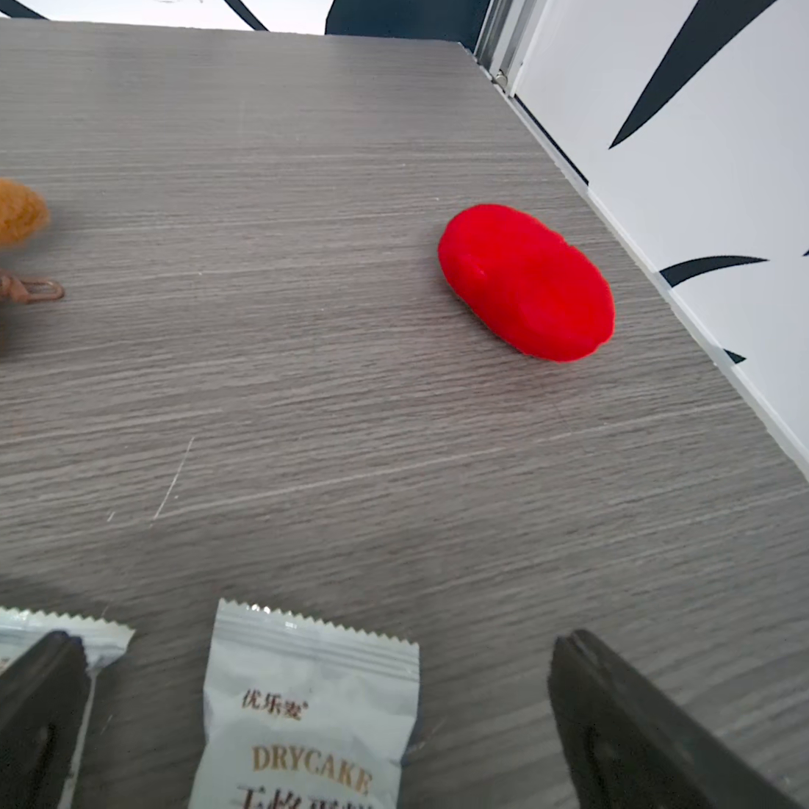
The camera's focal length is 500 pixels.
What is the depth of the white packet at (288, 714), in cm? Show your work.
Physical size ≈ 5.3 cm
Endpoints: (204, 703), (412, 730)
Size in the image = sqrt((412 - 204)^2 + (730 - 703)^2) = 210 px
Depth = focal length * physical size / size in the image = 500 * 5.3 / 210 = 12.6 cm
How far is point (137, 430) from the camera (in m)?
0.169
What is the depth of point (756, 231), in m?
0.277
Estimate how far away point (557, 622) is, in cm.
15.3
